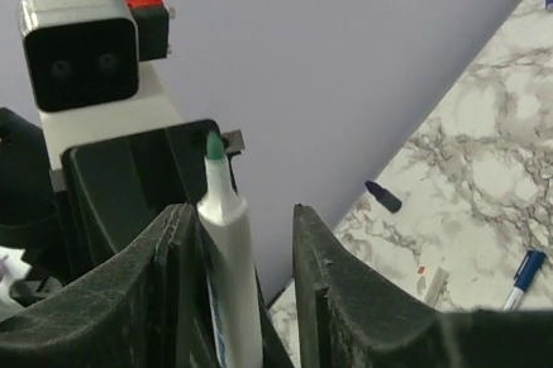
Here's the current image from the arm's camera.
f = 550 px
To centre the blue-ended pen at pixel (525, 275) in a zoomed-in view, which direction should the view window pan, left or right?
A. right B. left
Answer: A
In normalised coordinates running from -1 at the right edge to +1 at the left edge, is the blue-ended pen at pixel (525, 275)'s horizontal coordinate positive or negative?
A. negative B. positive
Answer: A
